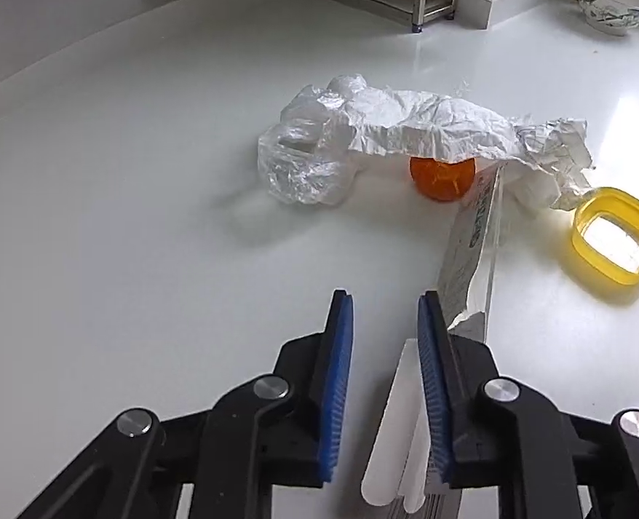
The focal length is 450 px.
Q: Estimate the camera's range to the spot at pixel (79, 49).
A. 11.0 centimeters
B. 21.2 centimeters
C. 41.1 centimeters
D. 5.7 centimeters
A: C
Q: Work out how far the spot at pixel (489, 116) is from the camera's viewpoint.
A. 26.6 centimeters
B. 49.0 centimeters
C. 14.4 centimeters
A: A
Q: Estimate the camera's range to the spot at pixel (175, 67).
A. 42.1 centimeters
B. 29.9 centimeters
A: A
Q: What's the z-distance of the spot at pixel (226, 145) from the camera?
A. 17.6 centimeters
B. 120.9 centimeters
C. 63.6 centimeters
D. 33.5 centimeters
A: D
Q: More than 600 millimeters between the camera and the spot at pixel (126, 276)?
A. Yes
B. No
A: B
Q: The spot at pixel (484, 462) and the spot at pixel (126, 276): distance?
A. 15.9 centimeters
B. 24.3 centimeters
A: B
